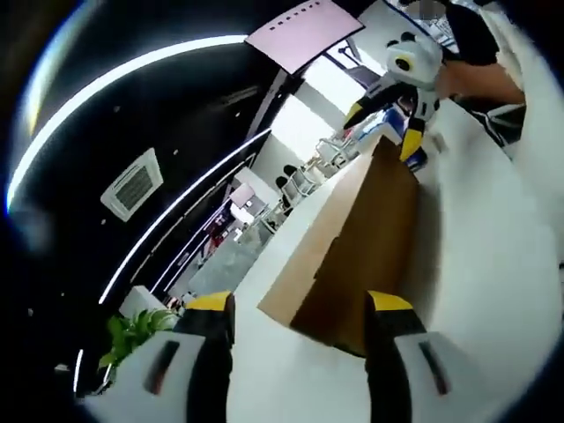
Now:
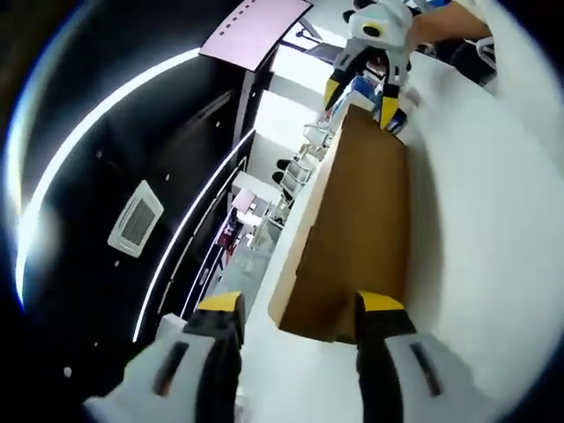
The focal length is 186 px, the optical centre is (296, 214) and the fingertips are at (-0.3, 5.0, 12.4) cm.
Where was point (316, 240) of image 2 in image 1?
[336, 250]
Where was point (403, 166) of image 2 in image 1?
[414, 201]
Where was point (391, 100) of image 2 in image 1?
[414, 133]
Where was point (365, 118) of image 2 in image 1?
[392, 153]
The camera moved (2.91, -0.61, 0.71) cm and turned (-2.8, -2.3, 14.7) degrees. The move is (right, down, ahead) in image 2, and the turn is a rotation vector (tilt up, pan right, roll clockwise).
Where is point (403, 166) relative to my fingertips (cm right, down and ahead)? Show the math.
Same point in image 1: (414, 201)
Lens distortion: too large to triangulate
Estimated depth ≈ 22.5 cm
Right of the camera ≈ 15.2 cm
Down from the camera ≈ -6.8 cm
Offset = (right, down, depth) − fingertips = (15.2, -6.8, 22.5) − (-0.3, 5.0, 12.4) = (15.5, -11.8, 10.1) cm
Between the fingers? no
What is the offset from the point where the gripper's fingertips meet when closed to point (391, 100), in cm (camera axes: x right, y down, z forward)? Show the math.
Same point in image 1: (414, 133)
Lens distortion: too large to triangulate
Estimated depth ≈ 18.7 cm
Right of the camera ≈ 12.7 cm
Down from the camera ≈ -15.1 cm
Offset = (right, down, depth) − fingertips = (12.7, -15.1, 18.7) − (-0.3, 5.0, 12.4) = (13.0, -20.1, 6.3) cm
Between the fingers? no
